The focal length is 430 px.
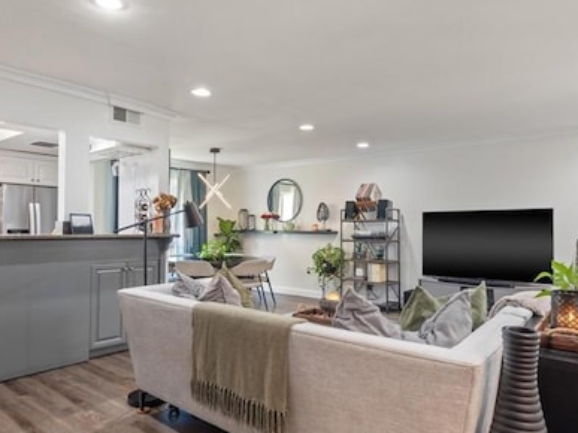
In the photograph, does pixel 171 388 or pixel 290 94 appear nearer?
pixel 171 388

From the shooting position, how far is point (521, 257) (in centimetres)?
548

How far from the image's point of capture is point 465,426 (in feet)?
4.86

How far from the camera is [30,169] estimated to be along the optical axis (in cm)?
569

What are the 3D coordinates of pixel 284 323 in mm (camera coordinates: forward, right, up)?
(1953, -23, -486)

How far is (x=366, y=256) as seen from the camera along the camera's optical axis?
6.77 metres

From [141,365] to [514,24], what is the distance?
3.07 meters

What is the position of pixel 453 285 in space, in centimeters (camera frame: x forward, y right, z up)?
(583, 220, -94)

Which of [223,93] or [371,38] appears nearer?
[371,38]

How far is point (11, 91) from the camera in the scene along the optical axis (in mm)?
3425

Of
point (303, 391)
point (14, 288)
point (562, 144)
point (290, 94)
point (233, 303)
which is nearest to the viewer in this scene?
point (303, 391)

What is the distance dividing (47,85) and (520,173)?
5435 millimetres

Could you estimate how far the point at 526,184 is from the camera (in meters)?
5.60

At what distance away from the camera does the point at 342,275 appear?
279 inches

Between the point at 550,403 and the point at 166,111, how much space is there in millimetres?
4084

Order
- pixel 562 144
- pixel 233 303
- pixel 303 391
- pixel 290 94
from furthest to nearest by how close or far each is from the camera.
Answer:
pixel 562 144, pixel 290 94, pixel 233 303, pixel 303 391

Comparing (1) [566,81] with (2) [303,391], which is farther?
(1) [566,81]

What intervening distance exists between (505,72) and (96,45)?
2.96 metres

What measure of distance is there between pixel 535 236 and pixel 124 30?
5103 millimetres

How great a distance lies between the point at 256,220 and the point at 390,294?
119 inches

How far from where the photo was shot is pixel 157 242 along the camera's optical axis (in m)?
4.34

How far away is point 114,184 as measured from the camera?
7.22 meters

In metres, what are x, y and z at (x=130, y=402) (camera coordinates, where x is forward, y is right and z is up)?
(2.90, -1.08, -1.27)
